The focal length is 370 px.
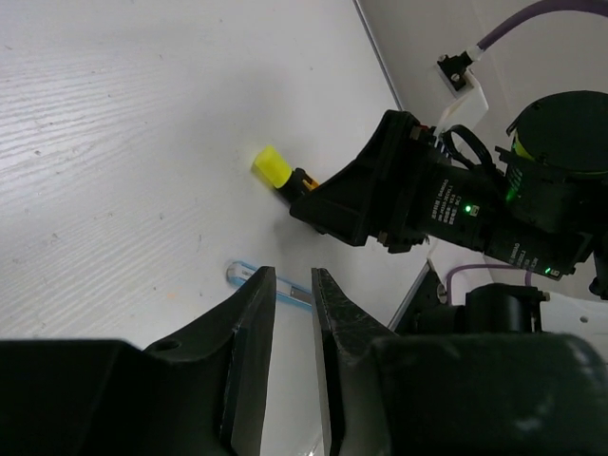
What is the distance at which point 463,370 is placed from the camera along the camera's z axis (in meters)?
0.032

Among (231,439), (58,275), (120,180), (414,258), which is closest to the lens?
(231,439)

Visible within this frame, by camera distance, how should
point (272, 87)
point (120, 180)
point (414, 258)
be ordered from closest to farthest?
point (120, 180) < point (272, 87) < point (414, 258)

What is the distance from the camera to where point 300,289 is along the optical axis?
34.7 centimetres

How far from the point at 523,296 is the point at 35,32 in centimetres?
46.4

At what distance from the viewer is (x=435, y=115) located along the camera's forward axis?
0.633m

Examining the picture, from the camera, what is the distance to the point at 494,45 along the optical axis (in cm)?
54.0

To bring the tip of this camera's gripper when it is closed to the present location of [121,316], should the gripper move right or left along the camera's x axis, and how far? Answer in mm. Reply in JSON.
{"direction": "left", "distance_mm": 113}

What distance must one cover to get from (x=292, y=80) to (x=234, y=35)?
0.252ft

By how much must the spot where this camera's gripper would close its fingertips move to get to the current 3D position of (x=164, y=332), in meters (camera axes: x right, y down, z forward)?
(-0.092, 0.052, 0.105)

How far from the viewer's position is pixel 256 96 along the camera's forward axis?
36.0 cm

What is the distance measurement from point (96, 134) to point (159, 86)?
0.067 m

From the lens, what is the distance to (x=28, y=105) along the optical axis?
220 mm

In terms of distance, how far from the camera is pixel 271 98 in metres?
0.374

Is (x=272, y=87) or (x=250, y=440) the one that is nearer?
(x=250, y=440)

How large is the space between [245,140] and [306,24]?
204 millimetres

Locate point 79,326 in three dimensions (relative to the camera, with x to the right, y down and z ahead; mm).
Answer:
(-135, 55, 218)

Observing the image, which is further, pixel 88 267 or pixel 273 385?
pixel 273 385

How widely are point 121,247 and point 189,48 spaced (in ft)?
0.594

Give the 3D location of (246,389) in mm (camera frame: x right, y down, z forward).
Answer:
(-14, 35, 84)

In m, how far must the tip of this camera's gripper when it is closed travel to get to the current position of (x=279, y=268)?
0.192

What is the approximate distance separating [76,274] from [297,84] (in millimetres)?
296

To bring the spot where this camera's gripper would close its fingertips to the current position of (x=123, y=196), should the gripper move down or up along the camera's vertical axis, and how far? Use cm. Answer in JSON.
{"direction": "up", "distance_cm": 4.1}

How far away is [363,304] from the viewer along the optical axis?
421mm

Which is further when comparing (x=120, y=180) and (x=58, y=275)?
(x=120, y=180)

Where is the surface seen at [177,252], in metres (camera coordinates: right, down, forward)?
(-0.095, 0.014, 0.271)

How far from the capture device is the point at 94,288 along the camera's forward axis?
8.96 inches
